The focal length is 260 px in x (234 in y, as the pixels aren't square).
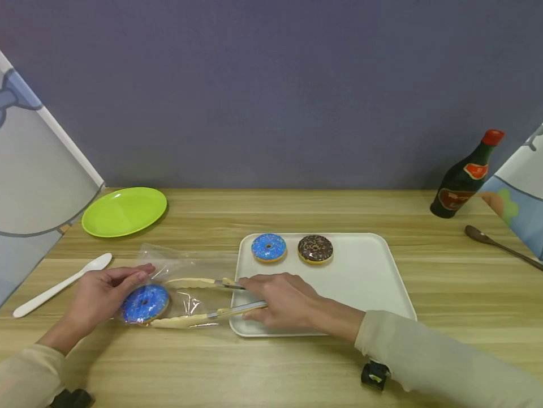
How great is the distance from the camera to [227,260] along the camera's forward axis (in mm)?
493

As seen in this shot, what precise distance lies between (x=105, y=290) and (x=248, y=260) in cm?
23.1

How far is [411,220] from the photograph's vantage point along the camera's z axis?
585 mm

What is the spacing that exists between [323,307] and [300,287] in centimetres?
4.8

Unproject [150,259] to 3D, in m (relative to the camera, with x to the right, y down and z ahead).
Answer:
(-0.220, 0.114, 0.485)

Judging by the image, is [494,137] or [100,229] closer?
[494,137]

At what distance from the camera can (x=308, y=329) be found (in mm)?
339

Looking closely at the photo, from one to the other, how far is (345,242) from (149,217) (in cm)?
42.8

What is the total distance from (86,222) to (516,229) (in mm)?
951

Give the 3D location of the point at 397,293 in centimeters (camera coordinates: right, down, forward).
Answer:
(22.3, 17.4, 43.5)

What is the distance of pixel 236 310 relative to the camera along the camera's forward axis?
1.319 feet

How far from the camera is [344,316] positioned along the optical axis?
13.00 inches

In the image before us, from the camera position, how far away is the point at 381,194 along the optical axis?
66.1 cm

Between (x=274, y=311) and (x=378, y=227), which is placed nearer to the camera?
(x=274, y=311)

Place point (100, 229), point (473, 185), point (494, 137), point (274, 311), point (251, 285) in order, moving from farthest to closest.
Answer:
point (100, 229)
point (473, 185)
point (494, 137)
point (251, 285)
point (274, 311)

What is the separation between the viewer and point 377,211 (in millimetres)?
614

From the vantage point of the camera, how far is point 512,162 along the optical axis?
556mm

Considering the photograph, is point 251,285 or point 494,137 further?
point 494,137

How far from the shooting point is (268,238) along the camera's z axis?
1.681ft

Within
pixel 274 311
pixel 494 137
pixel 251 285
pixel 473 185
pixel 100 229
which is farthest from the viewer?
pixel 100 229

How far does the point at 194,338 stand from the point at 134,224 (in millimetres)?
299

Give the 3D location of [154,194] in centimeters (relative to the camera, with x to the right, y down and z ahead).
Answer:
(-27.1, -2.4, 61.7)

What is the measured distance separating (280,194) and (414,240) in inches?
13.48
